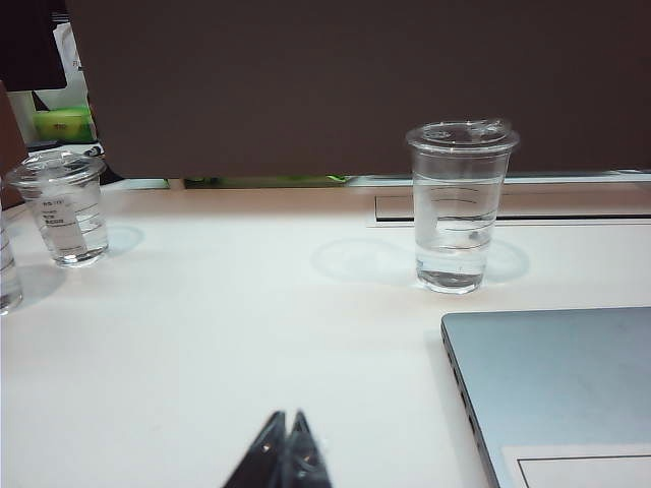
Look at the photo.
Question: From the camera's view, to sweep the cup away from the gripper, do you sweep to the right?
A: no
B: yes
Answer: B

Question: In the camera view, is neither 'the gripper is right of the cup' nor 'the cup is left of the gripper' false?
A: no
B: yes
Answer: A

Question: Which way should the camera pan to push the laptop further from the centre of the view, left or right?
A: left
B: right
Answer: A

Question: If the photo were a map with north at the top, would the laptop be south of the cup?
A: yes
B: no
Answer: A

